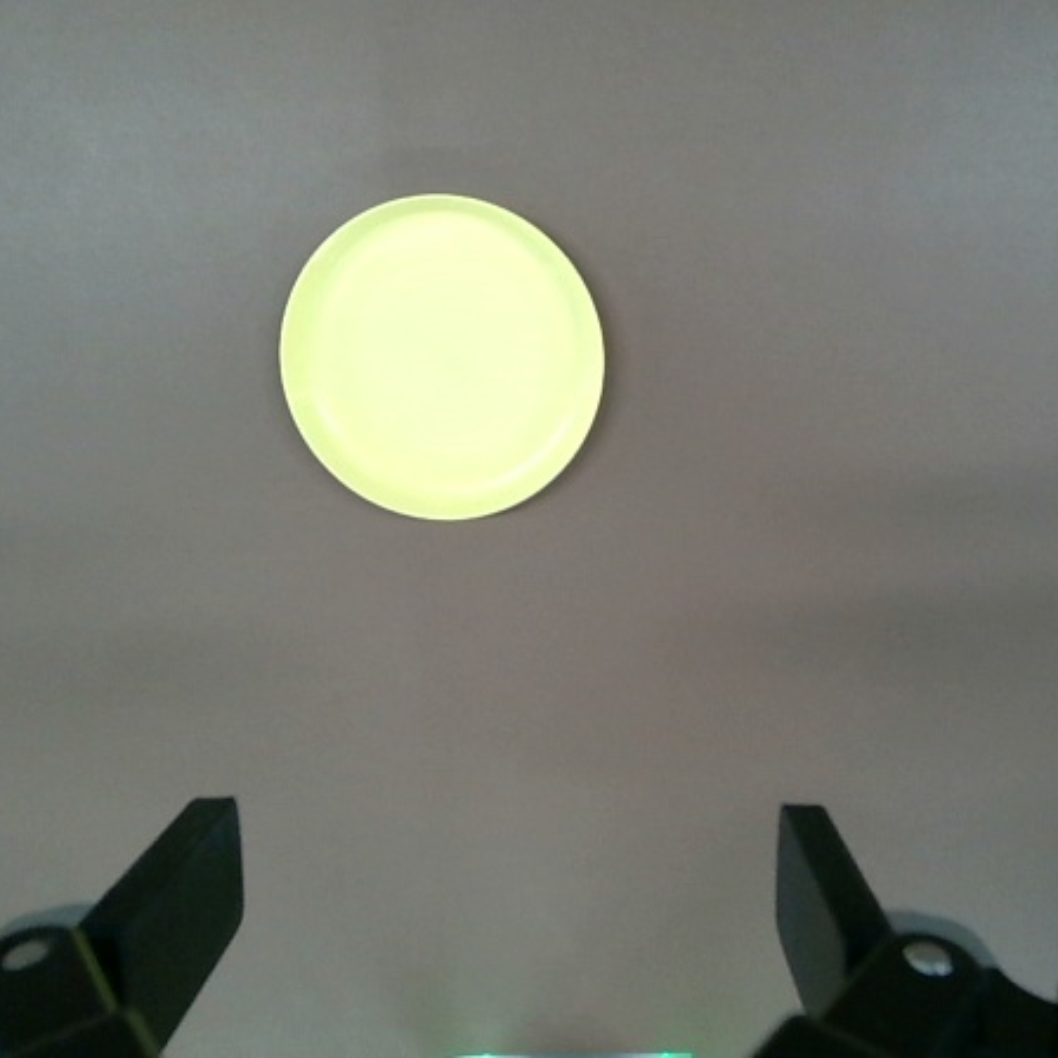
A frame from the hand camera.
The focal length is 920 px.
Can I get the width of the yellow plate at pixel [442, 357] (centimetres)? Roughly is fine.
19 centimetres
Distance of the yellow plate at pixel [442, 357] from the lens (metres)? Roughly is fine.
0.53 metres
